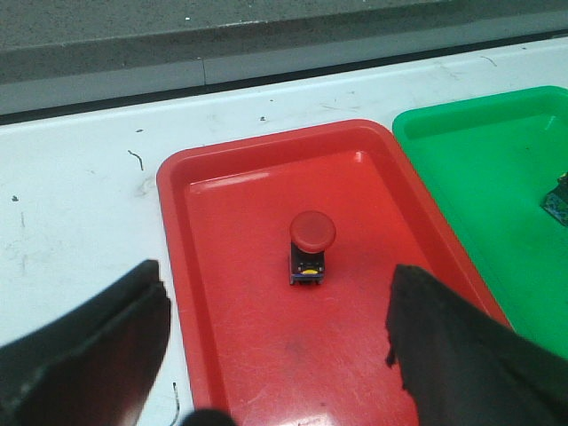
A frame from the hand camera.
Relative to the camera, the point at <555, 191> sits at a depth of 47.4 cm.
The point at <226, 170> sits 47.8 cm from the camera.
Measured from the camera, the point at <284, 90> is 57.4 cm away.
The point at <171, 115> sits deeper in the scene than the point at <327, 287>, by 12.8 cm.
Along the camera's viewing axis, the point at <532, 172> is 50.4 cm out.
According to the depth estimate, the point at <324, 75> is 59.6 cm from the camera.
